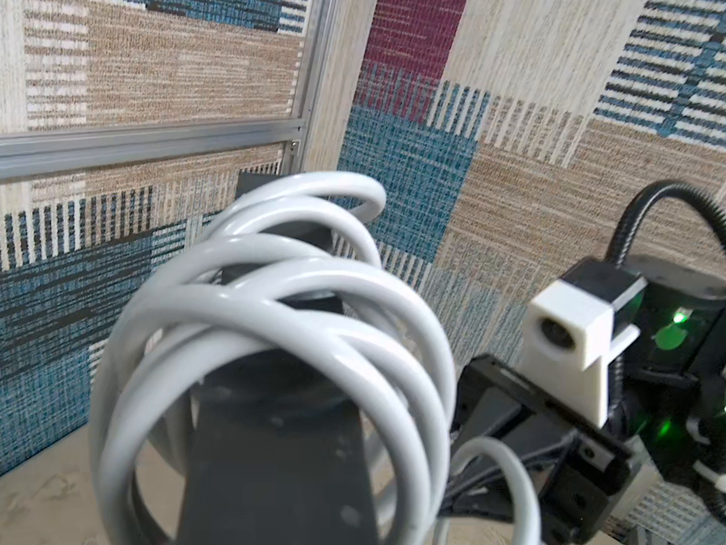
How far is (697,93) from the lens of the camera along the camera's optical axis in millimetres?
624

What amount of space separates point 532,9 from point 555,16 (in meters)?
0.030

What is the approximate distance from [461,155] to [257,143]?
30.9 cm

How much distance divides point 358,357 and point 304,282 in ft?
0.061

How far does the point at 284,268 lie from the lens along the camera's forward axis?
94 mm

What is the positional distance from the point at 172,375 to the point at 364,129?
2.477ft

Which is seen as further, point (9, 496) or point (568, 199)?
point (568, 199)

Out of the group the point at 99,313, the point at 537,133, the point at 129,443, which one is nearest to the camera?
the point at 129,443

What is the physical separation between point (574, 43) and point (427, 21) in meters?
0.194

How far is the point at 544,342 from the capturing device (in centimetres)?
26.7

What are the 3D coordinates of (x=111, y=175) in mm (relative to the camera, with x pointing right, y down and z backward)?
(-302, -108, -512)

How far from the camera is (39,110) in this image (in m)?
0.406

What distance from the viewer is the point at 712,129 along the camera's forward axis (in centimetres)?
62.7

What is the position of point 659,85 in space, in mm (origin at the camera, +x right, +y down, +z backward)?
(336, -201, -635)

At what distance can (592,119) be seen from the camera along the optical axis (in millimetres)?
668

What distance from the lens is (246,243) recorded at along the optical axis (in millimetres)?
101

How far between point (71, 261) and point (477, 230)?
582 millimetres

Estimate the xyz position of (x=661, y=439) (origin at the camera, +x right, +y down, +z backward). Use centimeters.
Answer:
(18.5, 10.2, -32.7)

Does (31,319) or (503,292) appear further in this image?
(503,292)

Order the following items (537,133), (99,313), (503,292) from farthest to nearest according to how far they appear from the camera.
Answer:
1. (503,292)
2. (537,133)
3. (99,313)

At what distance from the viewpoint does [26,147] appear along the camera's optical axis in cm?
37.8

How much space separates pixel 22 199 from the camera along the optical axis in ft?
1.369

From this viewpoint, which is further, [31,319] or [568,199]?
[568,199]
